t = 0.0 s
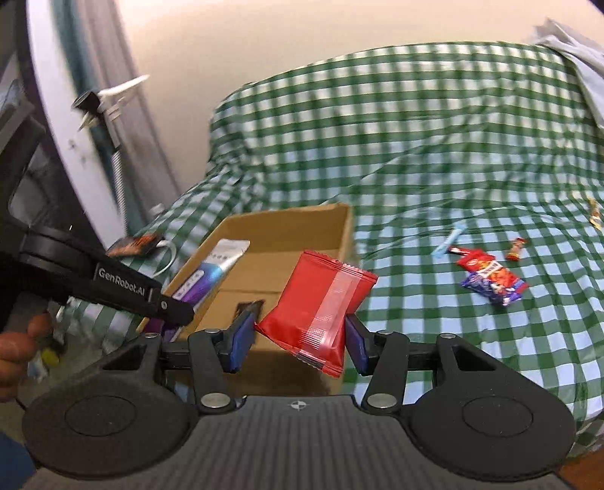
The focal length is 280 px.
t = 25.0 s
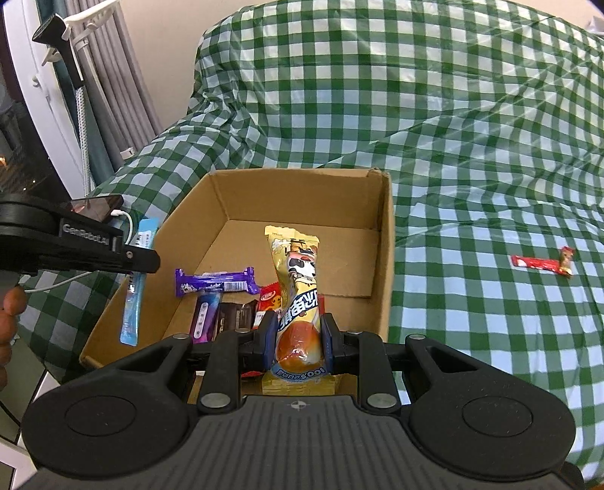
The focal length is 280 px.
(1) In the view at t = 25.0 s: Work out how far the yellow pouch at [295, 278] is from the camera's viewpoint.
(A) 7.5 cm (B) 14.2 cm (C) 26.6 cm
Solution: B
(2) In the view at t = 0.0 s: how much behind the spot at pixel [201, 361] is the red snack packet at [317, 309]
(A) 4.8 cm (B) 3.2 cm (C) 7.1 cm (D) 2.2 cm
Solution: C
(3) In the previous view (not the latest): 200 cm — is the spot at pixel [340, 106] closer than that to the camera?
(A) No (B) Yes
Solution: B
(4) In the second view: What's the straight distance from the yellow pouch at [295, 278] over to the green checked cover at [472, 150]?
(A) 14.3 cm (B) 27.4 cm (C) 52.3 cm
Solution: C
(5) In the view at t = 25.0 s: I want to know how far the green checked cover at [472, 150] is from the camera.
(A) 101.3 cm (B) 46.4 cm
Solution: B
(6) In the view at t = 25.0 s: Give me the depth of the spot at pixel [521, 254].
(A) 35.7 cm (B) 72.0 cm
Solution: A
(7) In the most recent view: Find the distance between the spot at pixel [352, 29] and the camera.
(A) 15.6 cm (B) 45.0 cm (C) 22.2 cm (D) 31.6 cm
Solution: B
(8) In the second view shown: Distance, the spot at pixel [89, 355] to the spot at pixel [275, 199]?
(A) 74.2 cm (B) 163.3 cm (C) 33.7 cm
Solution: C
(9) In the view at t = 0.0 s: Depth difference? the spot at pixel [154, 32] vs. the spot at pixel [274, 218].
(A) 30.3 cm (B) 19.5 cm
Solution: B
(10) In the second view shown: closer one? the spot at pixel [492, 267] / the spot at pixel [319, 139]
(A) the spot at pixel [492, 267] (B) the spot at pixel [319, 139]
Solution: A
